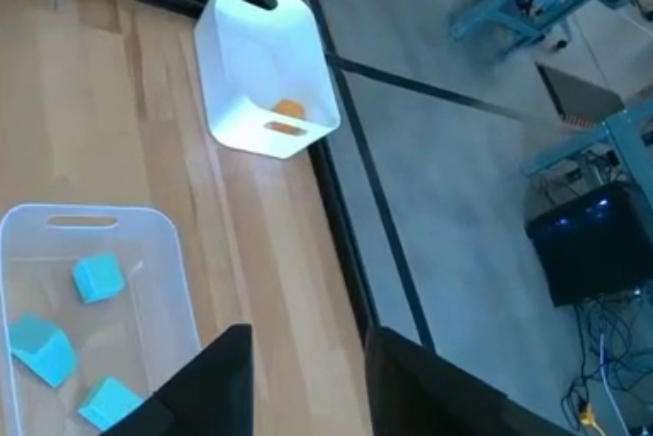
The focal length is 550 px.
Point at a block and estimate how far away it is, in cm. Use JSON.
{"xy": [43, 349], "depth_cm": 41.6}
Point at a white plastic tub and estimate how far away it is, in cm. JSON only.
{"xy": [130, 332], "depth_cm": 49.1}
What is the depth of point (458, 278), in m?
2.377
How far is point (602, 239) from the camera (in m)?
2.615
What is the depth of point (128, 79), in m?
0.601
